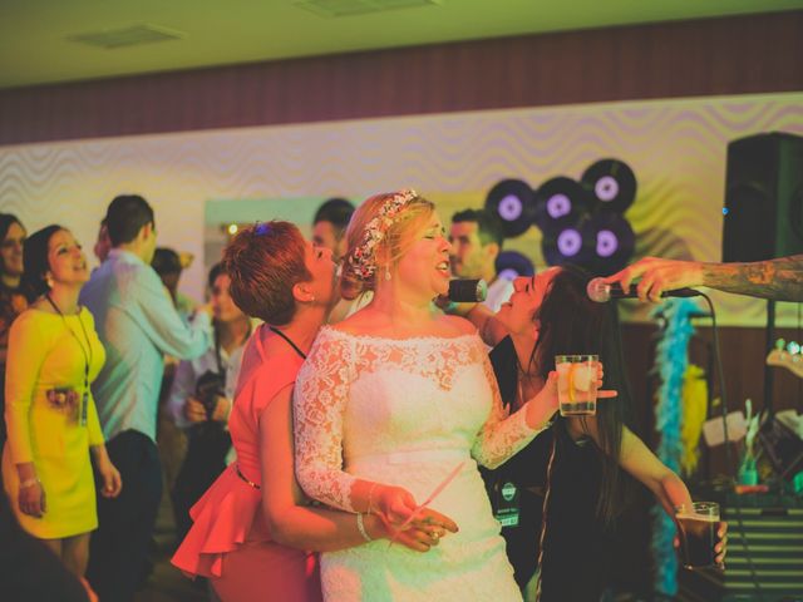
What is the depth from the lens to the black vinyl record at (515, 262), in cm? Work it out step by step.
Opposite edges: (496, 267), (534, 267)
Physical size across the view ≈ 23.1 cm
Size in pixels = 534 − 496 = 38 px
Focal length ≈ 1050 px
Depth = focal length × physical size ÷ size in pixels = 1050 × 23.1 ÷ 38 = 638.3 cm
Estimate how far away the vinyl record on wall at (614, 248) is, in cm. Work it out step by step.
Opposite edges: (606, 213), (606, 275)
Physical size across the view ≈ 34.7 cm
Size in pixels = 275 − 213 = 62 px
Depth = focal length × physical size ÷ size in pixels = 1050 × 34.7 ÷ 62 = 587.7 cm
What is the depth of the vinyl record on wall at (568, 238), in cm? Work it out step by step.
Opposite edges: (541, 243), (590, 242)
Physical size across the view ≈ 28.2 cm
Size in pixels = √((590 − 541)² + (243 − 242)²) = 49 px
Depth = focal length × physical size ÷ size in pixels = 1050 × 28.2 ÷ 49 = 604.3 cm
